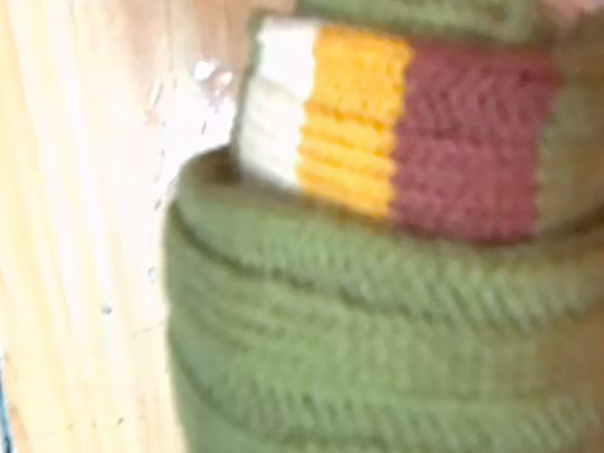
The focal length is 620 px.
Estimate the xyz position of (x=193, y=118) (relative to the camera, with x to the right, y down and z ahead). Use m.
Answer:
(-0.022, -0.021, 0.126)

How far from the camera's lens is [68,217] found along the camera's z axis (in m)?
0.139

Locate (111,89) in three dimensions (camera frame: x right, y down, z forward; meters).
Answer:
(-0.039, -0.027, 0.129)

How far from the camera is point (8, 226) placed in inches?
5.64

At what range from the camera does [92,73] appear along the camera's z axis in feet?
0.424

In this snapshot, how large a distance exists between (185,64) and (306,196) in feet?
0.266

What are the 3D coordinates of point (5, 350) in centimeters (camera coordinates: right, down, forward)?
(-6.4, 2.3, 15.1)

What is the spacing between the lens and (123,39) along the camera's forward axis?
0.126 metres

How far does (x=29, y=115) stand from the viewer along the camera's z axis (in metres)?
0.135

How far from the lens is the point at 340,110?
0.048 meters

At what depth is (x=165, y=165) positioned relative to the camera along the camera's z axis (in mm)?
130

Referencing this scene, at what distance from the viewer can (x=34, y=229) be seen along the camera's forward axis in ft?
0.465

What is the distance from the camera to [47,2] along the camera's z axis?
128 mm
